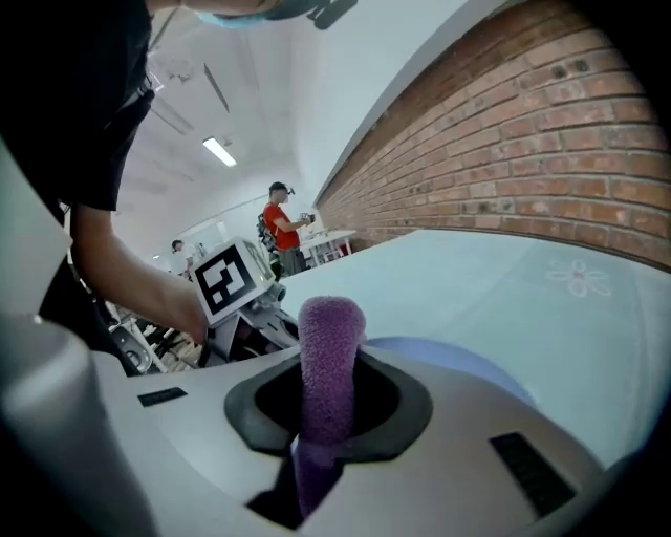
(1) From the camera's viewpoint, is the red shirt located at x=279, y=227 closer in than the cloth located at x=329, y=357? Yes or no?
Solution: No.
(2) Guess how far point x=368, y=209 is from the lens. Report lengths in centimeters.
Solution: 133.9 centimeters.
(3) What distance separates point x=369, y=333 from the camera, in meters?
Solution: 0.233 meters.
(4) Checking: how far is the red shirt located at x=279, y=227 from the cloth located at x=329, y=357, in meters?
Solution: 1.616 meters.
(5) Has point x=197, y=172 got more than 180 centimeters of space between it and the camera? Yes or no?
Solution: Yes.
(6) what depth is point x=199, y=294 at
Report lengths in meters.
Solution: 0.118 meters.
